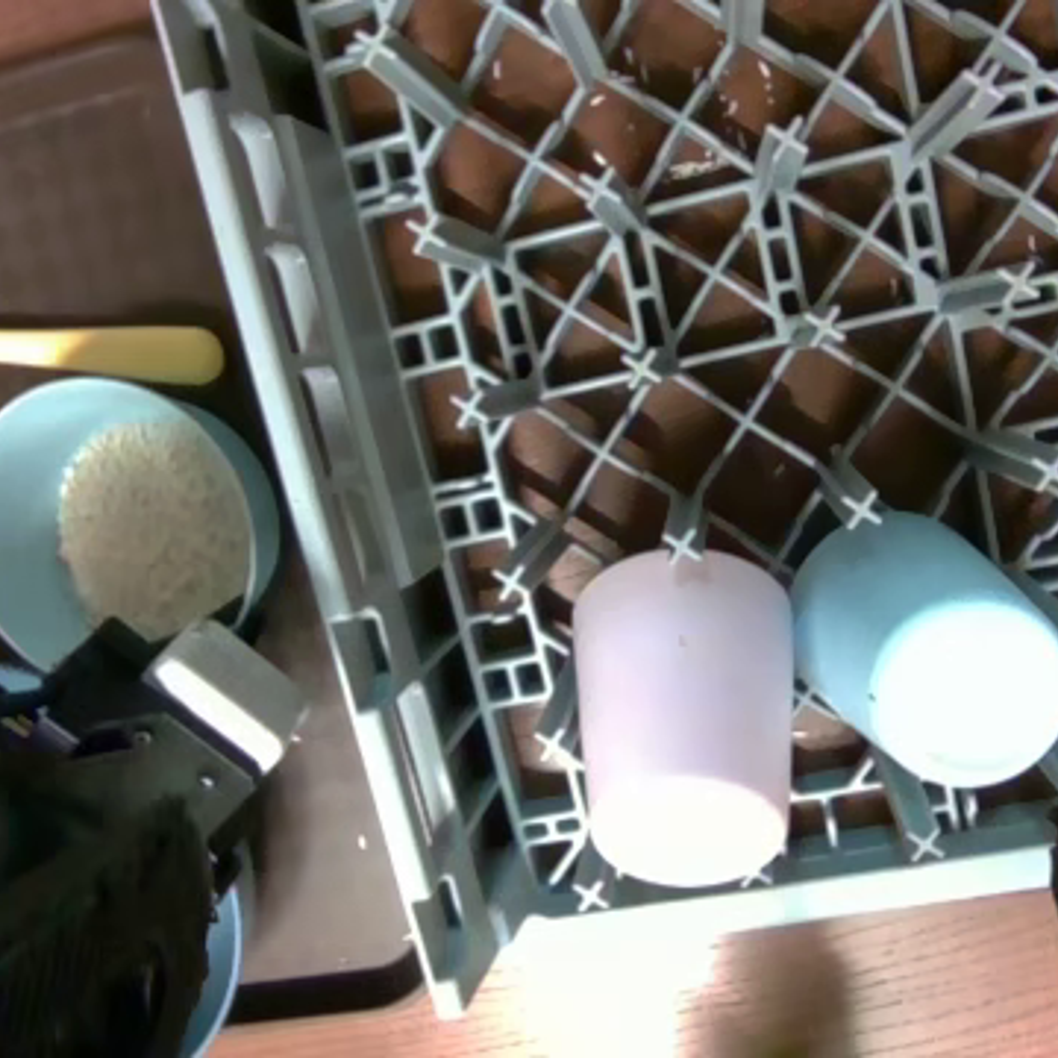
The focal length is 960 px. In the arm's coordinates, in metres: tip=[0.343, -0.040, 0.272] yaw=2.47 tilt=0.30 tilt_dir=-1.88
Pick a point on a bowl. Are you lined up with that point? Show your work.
Bowl: at (27, 442)
Where the gripper would land: (683, 547)
Error right in the image ~ -0.251 m
Error up in the image ~ 0.024 m
Image right, in the arm's axes = (cos(yaw), sin(yaw)) = (cos(2.47), sin(2.47)) = (-0.783, 0.622)
Image up, in the arm's axes = (-sin(yaw), cos(yaw)) = (-0.622, -0.783)
Move = error right * image right + error up * image up = -0.251 * (-0.783, 0.622) + 0.024 * (-0.622, -0.783) = (0.182, -0.175) m
Target = tip + move = (0.343, -0.040) + (0.182, -0.175) = (0.525, -0.215) m
Distance to move = sqrt(0.182**2 + (-0.175)**2) = 0.252 m
Lined up (within 0.02 m)? 0.252 >= 0.02, so no
